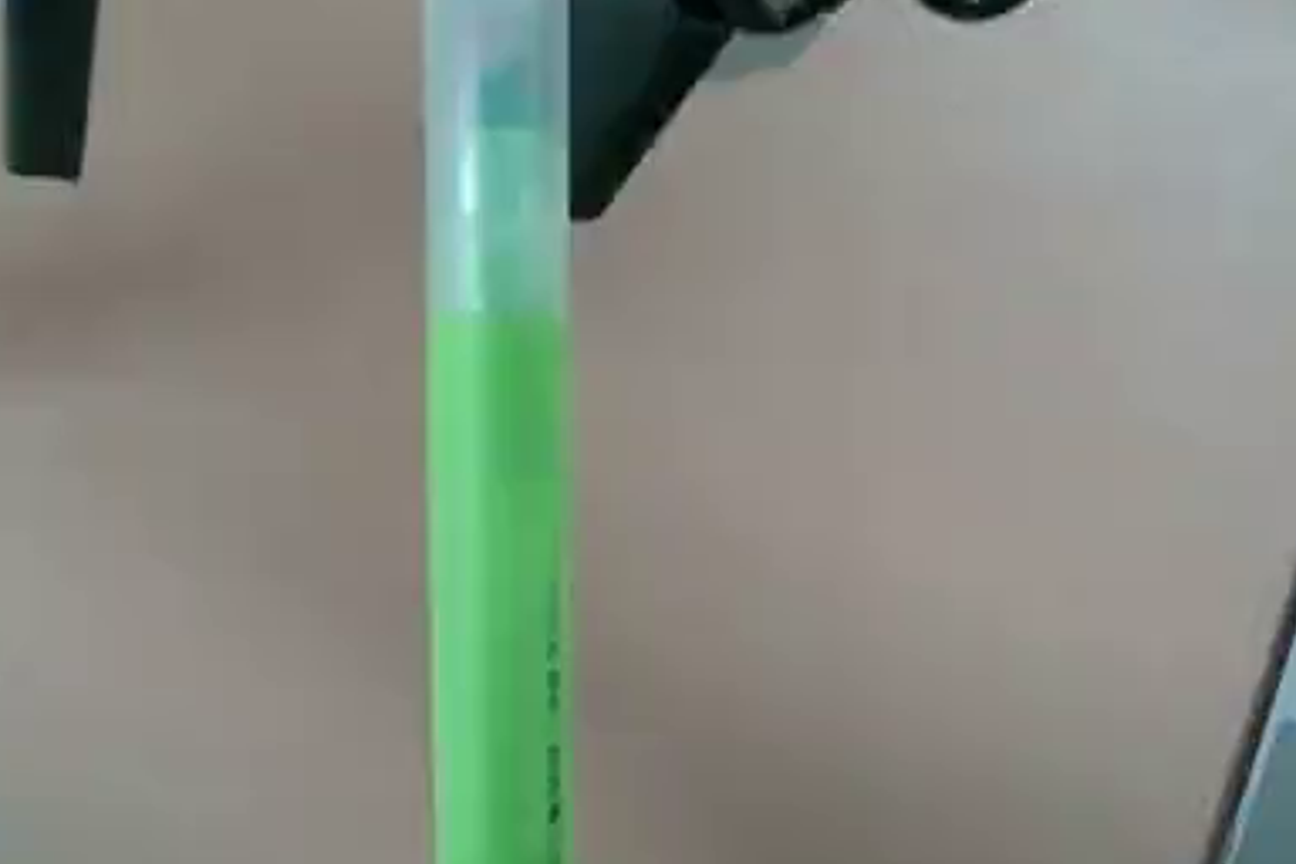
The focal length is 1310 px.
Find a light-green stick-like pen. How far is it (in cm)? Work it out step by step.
Pixel: (497, 561)
Edge pixels: (430, 572), (565, 572)
Size in pixels = 565 − 430 = 135 px
Physical size ≈ 1.4 cm
Distance from the camera = focal length × physical size ÷ size in pixels = 1310 × 1.4 ÷ 135 = 13.6 cm
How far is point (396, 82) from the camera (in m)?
0.515
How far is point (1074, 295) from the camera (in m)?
0.493
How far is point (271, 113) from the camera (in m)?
0.515
